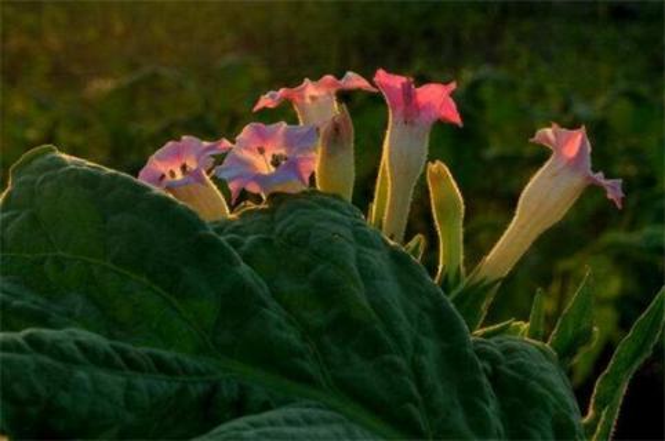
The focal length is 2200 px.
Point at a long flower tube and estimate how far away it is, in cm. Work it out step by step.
Location: (406, 145)
Opposite edges: (386, 234), (421, 86)
Apparent size = √((421 - 386)² + (234 - 86)²) = 152 px
Real size ≈ 4.4 cm
Distance from the camera = focal length · real size / apparent size = 2200 · 4.4 / 152 = 63.7 cm
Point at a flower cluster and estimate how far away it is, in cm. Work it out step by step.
Location: (396, 168)
Opposite edges: (156, 152), (620, 193)
Apparent size = √((620 - 156)² + (193 - 152)²) = 466 px
Real size ≈ 13.3 cm
Distance from the camera = focal length · real size / apparent size = 2200 · 13.3 / 466 = 62.8 cm
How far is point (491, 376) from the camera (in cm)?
53.3
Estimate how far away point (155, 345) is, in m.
0.506
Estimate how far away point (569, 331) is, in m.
0.601
